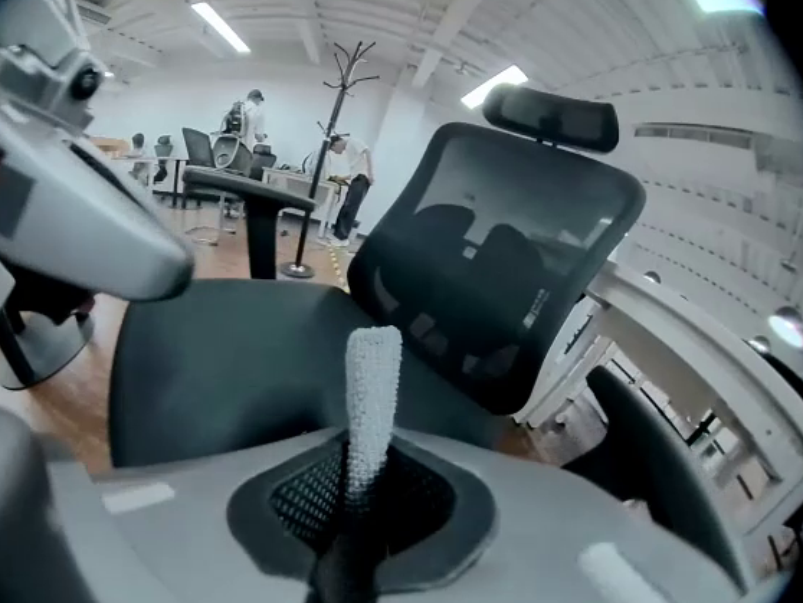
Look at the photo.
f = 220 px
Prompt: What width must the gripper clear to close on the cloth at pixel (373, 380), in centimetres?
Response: 2.0 cm

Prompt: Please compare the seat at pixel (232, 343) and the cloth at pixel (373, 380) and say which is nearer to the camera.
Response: The cloth.

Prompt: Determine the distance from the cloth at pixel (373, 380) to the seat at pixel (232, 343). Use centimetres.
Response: Roughly 23.0 cm in a straight line.

